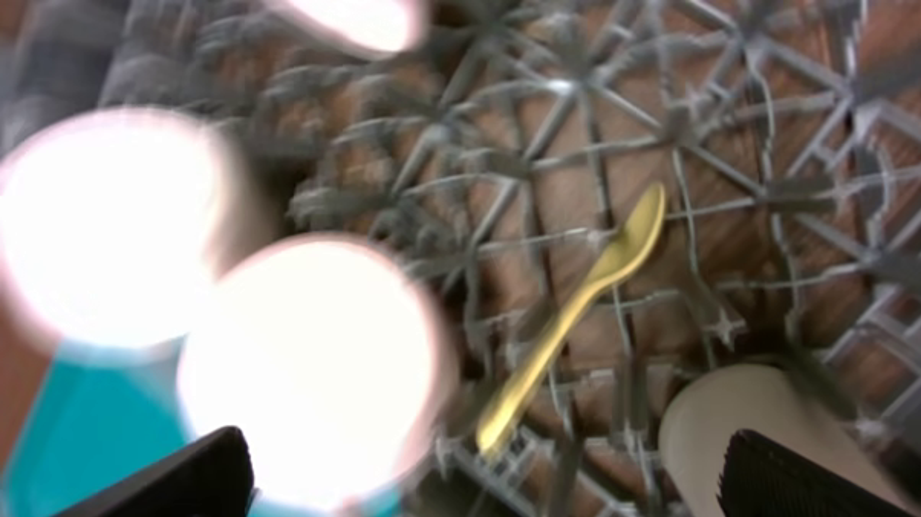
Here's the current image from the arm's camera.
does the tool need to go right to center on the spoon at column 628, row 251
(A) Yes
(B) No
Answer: A
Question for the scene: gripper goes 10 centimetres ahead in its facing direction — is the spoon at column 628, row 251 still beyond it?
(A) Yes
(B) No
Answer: A
